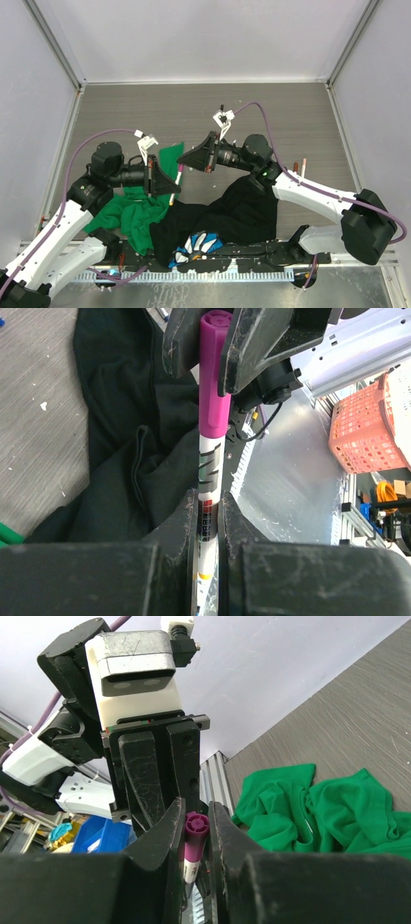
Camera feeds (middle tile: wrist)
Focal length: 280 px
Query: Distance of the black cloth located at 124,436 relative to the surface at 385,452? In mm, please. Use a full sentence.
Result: The surface at 385,452 and the black cloth located at 124,436 are 675 millimetres apart.
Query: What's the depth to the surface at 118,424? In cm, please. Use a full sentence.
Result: Seen from the camera, the surface at 118,424 lies at a depth of 36.4 centimetres.
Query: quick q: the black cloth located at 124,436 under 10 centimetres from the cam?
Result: No
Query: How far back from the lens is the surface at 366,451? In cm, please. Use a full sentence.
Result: The distance from the camera to the surface at 366,451 is 74.2 centimetres.
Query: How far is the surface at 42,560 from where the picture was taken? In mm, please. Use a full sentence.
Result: From the viewpoint of this photo, the surface at 42,560 is 33 millimetres away.
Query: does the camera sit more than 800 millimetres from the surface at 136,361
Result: No
